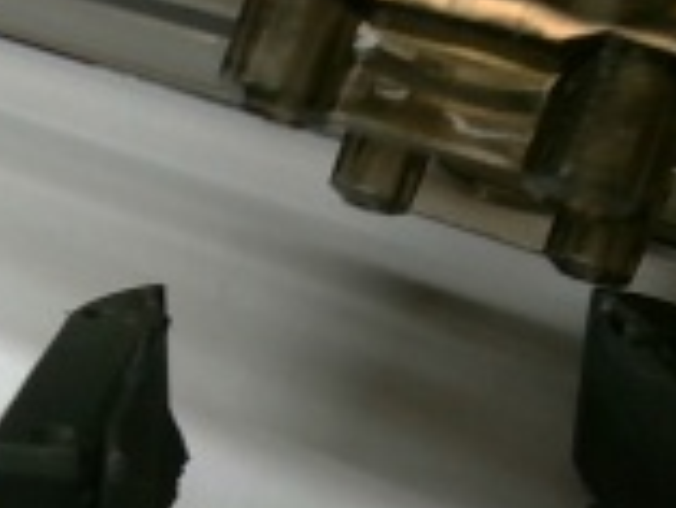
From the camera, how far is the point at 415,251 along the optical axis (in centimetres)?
12.5

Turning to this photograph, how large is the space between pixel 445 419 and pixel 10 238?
0.242 ft

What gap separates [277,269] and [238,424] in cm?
2.2

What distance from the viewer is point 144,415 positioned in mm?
86

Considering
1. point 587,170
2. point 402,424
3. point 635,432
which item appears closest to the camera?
point 587,170

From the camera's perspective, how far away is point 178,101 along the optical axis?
0.139 metres

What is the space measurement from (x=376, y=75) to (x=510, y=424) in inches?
2.68

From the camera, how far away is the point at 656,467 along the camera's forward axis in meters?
0.082

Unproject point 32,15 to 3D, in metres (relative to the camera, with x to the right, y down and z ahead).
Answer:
(-0.041, -0.032, 0.126)

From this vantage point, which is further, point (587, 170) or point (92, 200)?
point (92, 200)

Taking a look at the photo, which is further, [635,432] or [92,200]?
[92,200]

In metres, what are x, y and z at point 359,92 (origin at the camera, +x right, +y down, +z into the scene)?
(0.001, -0.011, 0.063)

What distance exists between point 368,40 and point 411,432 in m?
0.070

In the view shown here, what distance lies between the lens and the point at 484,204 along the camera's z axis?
4.64 inches

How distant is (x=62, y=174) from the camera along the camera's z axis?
14.4 cm

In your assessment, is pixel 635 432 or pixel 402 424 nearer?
pixel 635 432

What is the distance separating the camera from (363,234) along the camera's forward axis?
128mm

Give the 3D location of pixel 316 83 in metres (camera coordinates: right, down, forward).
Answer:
(-0.001, -0.011, 0.062)

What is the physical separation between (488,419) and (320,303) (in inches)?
1.08

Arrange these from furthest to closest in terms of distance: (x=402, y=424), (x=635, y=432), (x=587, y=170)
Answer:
(x=402, y=424)
(x=635, y=432)
(x=587, y=170)

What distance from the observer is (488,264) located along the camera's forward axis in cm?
12.3

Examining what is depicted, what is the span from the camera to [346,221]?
129 mm
